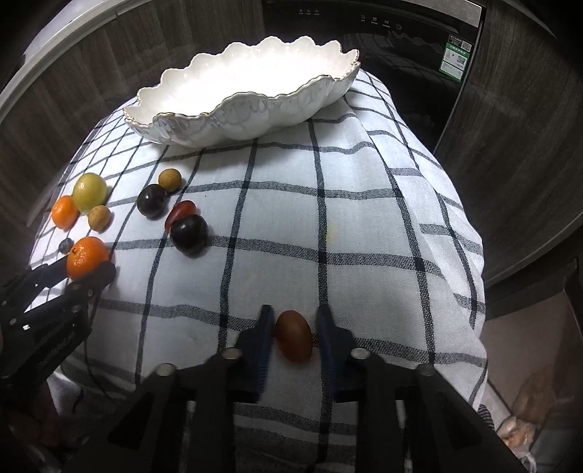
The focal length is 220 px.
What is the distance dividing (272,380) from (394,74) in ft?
1.75

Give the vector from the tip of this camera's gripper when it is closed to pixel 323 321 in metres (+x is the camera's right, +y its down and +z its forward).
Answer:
(0.013, -0.003, -0.028)

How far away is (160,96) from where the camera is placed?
221 mm

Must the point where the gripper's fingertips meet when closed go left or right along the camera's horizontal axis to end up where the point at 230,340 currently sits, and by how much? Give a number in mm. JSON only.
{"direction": "left", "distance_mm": 39}

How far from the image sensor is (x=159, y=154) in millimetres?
215

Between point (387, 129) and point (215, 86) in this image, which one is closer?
point (387, 129)

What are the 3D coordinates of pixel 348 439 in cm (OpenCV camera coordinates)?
(3.0, 10.5, 8.8)

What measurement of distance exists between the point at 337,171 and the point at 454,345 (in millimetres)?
154

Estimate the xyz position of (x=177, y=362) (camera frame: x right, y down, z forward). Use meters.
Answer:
(-0.075, 0.072, 0.116)

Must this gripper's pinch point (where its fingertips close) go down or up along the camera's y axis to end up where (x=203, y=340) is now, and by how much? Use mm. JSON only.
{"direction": "down", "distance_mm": 19}

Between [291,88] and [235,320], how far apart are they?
293mm

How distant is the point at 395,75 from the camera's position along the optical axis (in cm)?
32.0

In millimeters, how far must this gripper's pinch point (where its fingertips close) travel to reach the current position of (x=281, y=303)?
10

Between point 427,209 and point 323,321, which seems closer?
point 323,321

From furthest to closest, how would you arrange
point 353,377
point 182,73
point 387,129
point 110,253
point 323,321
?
1. point 182,73
2. point 387,129
3. point 110,253
4. point 323,321
5. point 353,377

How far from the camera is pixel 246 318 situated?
0.13 meters

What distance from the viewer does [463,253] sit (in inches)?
4.60

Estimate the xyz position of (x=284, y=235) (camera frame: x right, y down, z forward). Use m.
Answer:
(-0.007, -0.011, 0.153)

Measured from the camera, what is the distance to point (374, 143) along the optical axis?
174 mm

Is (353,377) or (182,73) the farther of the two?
(182,73)

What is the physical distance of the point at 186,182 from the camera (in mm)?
187

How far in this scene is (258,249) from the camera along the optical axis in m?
0.15

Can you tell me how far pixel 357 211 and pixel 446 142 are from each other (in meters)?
0.38

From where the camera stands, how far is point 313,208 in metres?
0.16

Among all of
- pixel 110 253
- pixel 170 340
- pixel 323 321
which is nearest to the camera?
pixel 323 321

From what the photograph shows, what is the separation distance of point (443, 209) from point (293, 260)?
11.8 cm

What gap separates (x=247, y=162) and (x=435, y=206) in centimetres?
16.3
